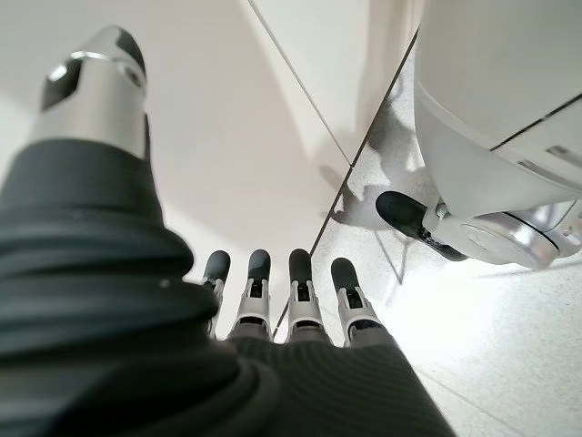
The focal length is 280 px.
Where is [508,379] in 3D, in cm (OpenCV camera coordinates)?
(41.8, 31.4, 51.7)

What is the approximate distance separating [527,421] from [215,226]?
0.64 m

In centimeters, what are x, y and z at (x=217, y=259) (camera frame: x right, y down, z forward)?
(-2.8, 3.0, 14.8)

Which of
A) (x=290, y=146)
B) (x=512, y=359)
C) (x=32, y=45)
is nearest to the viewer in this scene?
(x=32, y=45)

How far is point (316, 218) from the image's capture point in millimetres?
549

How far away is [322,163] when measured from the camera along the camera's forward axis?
47.0 centimetres

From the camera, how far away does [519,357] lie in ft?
1.70

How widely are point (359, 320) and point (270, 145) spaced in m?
0.26

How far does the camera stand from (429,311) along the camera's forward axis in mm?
572

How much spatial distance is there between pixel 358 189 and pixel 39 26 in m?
0.59

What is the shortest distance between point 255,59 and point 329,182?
0.31 m

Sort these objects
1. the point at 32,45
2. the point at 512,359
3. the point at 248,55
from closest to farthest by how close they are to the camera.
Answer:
1. the point at 32,45
2. the point at 248,55
3. the point at 512,359

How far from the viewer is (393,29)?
48.6cm

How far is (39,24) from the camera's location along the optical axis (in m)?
0.14

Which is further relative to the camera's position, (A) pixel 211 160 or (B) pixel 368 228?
(B) pixel 368 228

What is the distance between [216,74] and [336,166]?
0.34 m

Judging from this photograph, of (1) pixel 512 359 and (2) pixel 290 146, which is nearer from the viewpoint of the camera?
(2) pixel 290 146

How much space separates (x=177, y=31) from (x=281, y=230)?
305 mm

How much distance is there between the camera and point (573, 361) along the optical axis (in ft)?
1.60

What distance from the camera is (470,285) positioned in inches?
22.01

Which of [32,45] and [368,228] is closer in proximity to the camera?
[32,45]

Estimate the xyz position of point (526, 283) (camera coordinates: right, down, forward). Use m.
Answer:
(0.458, 0.148, 0.529)

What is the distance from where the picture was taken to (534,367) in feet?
1.66
